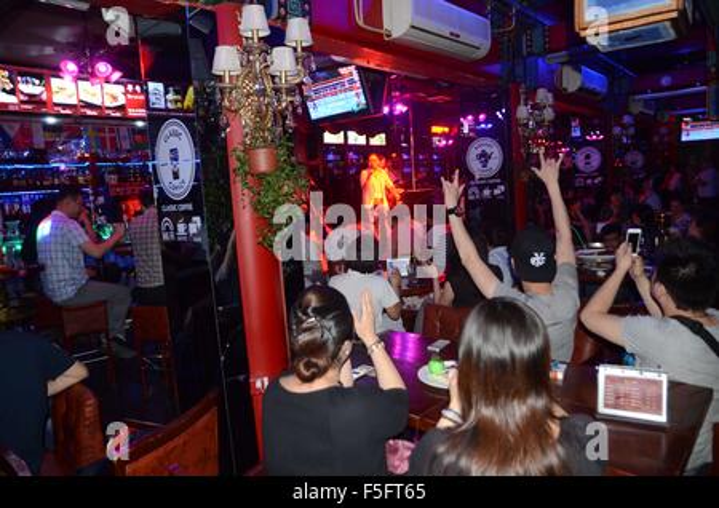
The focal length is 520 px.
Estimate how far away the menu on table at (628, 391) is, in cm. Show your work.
Opposite edges: (596, 394), (668, 394)
Real size ≈ 28.7 cm
Apparent size = 668 - 596 = 72 px
Distance from the camera = focal length · real size / apparent size = 520 · 28.7 / 72 = 207.3 cm
